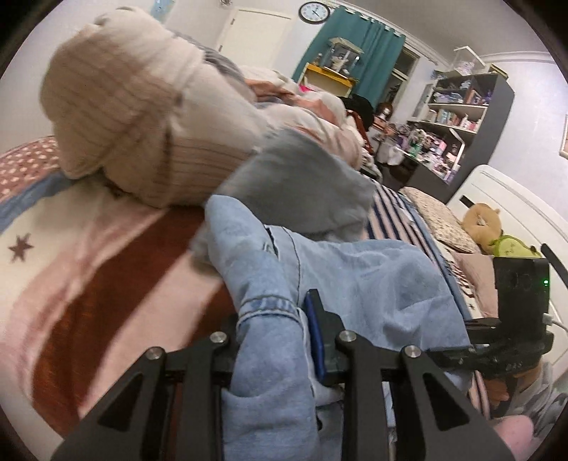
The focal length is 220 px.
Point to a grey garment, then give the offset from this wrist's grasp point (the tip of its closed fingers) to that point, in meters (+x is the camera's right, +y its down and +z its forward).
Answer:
(302, 177), offset (0.022, -0.099, 0.091)

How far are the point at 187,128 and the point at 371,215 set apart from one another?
642 millimetres

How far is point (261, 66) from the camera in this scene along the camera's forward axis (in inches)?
88.35

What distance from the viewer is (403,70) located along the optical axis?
196.3 centimetres

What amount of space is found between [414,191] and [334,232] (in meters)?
1.241

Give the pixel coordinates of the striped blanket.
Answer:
[89,277]

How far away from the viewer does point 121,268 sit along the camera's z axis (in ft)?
0.635

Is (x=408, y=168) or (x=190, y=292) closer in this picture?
(x=190, y=292)

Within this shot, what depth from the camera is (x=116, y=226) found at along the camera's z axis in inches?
9.09

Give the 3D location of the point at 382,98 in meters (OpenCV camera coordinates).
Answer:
(1.373, -1.919, 2.273)

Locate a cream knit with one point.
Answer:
(131, 117)

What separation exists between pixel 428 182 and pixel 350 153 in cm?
103.7

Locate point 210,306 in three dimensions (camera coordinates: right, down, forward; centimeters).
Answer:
(-7.6, 7.2, 21.7)

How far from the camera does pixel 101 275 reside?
6.82 inches

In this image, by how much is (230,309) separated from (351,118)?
6.571 ft

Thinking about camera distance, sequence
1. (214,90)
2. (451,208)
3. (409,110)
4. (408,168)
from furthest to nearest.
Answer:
(409,110) > (408,168) > (451,208) > (214,90)

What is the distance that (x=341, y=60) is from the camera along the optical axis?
1883 millimetres

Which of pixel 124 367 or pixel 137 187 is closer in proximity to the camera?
pixel 124 367

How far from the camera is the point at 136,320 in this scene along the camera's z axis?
16.4 cm

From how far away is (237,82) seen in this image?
0.277 meters
